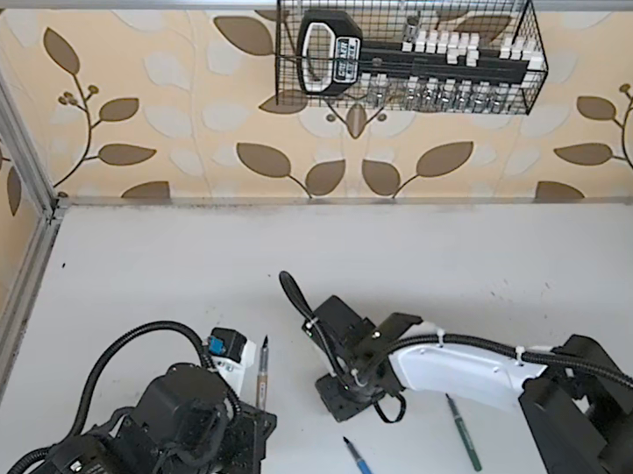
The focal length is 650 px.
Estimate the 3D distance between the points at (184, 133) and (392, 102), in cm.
41.7
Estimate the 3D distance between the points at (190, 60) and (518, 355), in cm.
72.0
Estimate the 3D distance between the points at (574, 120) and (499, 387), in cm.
70.7
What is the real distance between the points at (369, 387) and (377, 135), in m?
0.565
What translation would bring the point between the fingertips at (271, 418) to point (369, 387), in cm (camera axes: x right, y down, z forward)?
11.0, -4.1, -2.9
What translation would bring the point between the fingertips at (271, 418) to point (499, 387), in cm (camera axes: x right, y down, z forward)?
21.4, -6.6, -16.7
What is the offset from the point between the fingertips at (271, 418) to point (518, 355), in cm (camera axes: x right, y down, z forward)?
23.1, -9.5, -16.8
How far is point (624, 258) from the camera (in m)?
1.144
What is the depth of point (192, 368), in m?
0.570
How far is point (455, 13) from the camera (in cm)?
93.4
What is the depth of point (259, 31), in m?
0.984
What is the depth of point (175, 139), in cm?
114.9
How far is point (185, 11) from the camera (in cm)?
97.1
